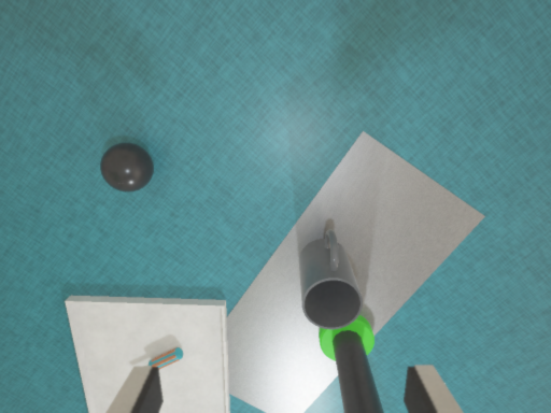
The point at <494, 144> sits nineteen inches from the camera.
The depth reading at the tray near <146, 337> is twenty-four inches.
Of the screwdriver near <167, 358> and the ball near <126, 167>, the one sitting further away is the screwdriver.
